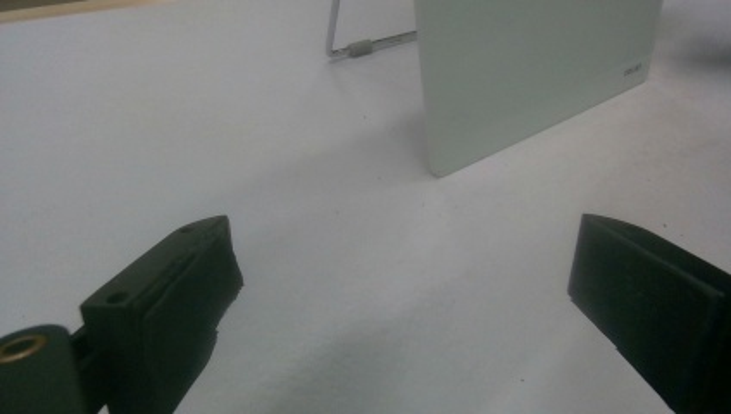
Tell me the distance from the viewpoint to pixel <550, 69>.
Roughly 8.8 inches from the viewpoint.
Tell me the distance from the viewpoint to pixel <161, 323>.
Roughly 2.5 inches from the viewpoint.
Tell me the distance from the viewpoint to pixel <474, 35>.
Roughly 7.2 inches from the viewpoint.
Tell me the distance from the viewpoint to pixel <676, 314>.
Roughly 2.5 inches from the viewpoint.
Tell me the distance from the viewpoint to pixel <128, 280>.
Roughly 2.5 inches from the viewpoint.
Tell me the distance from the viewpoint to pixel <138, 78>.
Roughly 10.5 inches from the viewpoint.
